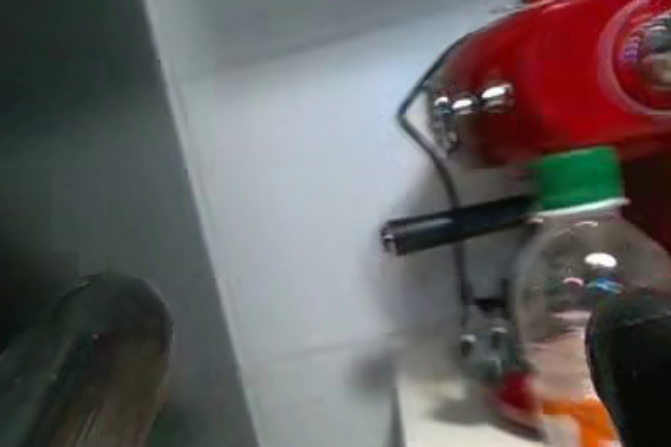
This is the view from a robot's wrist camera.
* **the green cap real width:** 2.1 cm
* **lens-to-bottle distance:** 25.3 cm
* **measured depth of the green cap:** 25.4 cm
